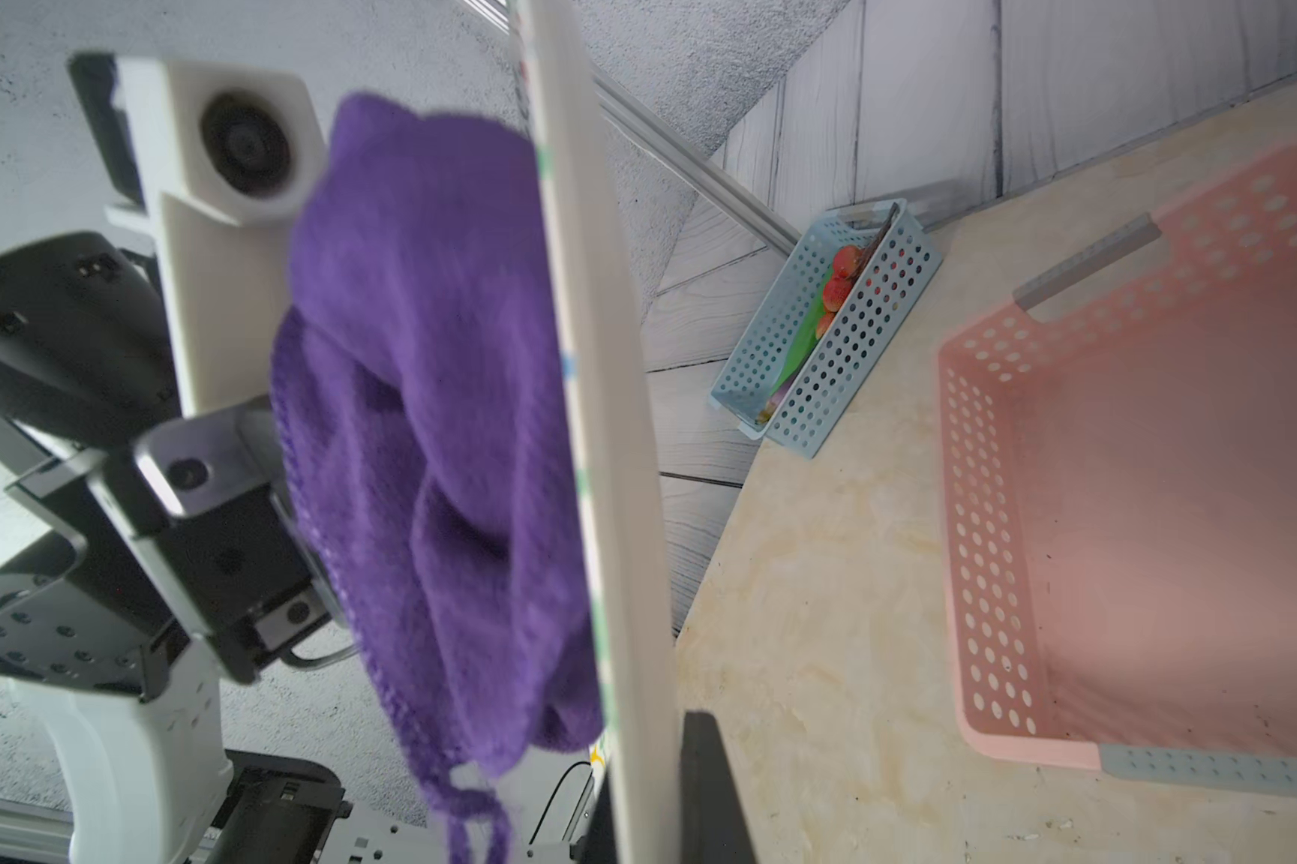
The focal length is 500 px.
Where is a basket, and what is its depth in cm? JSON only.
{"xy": [1160, 440], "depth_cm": 31.7}
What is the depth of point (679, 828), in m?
0.068
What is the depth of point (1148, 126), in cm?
42.4
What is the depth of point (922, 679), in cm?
38.4
